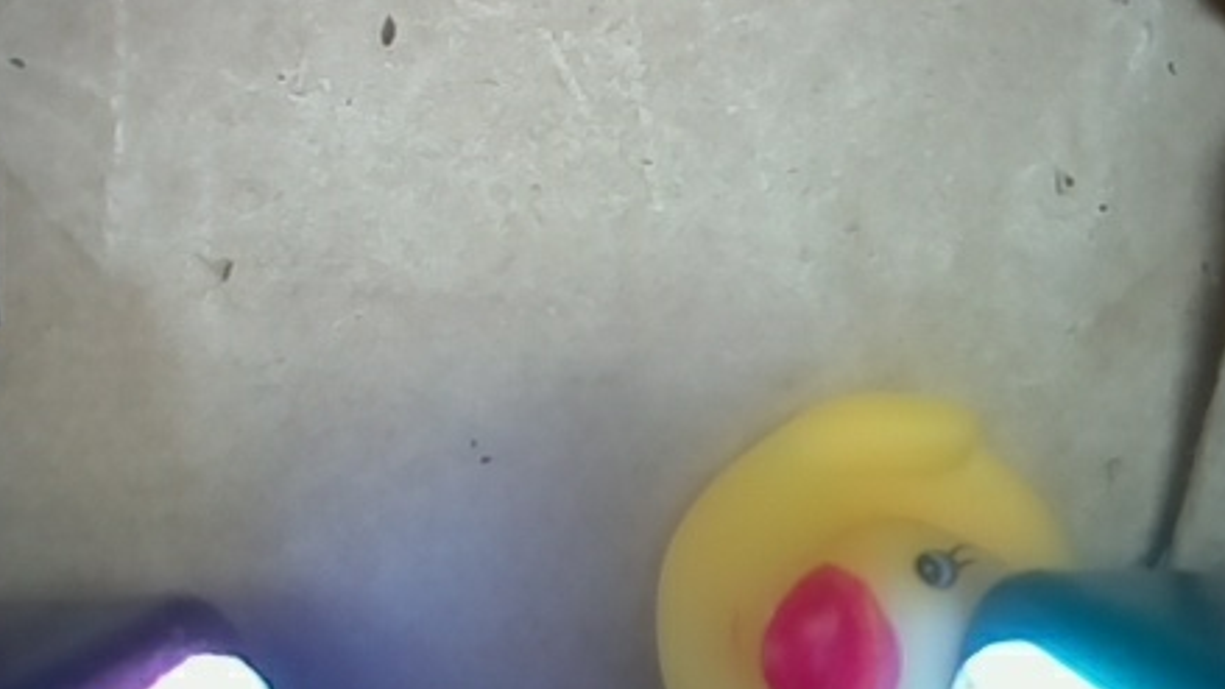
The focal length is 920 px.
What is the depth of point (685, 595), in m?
0.072
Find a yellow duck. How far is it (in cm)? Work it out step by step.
Position in the image: (827, 573)
Endpoints: (673, 543), (952, 666)
Size in pixels = √((952 - 673)² + (666 - 543)²) = 305 px
Physical size ≈ 2.3 cm
Distance = focal length · physical size / size in pixels = 920 · 2.3 / 305 = 6.9 cm
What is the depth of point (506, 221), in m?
0.075
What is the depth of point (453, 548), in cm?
7.4
